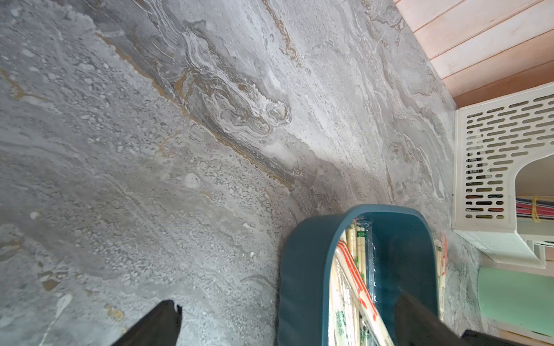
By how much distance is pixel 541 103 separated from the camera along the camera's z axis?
37.4cm

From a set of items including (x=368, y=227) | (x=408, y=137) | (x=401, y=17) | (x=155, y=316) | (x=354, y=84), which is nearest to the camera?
(x=155, y=316)

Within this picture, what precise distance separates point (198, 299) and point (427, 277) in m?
0.202

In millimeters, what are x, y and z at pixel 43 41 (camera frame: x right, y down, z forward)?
(-121, -64, 124)

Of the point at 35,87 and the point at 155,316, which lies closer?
the point at 155,316

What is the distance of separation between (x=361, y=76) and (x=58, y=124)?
29.1cm

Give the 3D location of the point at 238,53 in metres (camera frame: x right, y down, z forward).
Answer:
(-0.031, -0.091, 0.189)

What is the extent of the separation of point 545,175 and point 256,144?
0.484 m

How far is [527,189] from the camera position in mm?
364

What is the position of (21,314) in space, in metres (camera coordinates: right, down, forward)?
(-0.119, 0.062, 0.108)

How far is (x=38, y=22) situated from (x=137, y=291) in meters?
0.144

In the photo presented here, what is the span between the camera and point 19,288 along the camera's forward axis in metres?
0.109

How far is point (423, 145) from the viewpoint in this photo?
1.232 feet

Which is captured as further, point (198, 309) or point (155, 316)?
point (198, 309)

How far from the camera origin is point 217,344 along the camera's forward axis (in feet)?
0.509

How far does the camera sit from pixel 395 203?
1.004ft

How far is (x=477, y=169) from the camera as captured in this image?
0.414 metres

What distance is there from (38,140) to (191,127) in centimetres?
7.5

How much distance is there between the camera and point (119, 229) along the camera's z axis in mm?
133

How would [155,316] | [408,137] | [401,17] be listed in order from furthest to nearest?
[401,17], [408,137], [155,316]

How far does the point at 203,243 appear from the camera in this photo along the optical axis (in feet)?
0.517

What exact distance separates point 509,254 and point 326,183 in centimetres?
52.0

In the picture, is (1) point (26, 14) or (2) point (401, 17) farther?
(2) point (401, 17)
